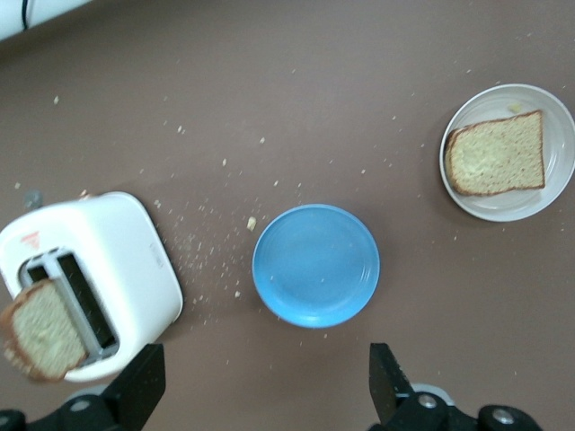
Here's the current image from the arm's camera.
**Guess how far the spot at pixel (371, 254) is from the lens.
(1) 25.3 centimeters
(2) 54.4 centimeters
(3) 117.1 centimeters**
2

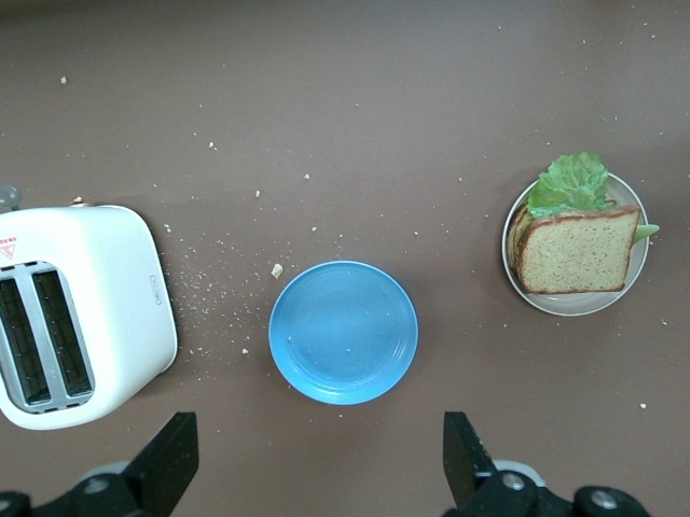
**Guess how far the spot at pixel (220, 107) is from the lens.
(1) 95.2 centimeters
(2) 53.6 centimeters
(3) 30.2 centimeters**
2

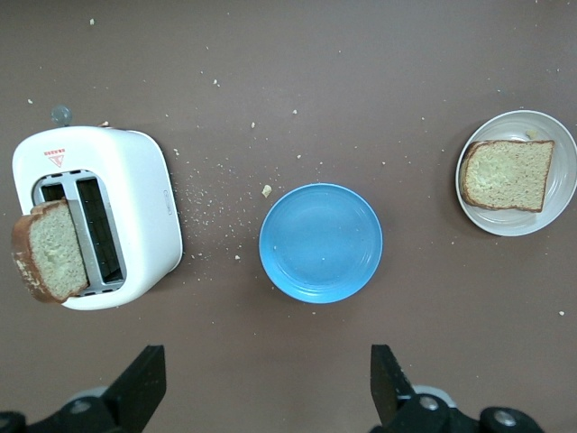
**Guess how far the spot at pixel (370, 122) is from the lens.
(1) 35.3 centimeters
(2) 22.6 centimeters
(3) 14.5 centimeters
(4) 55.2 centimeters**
4

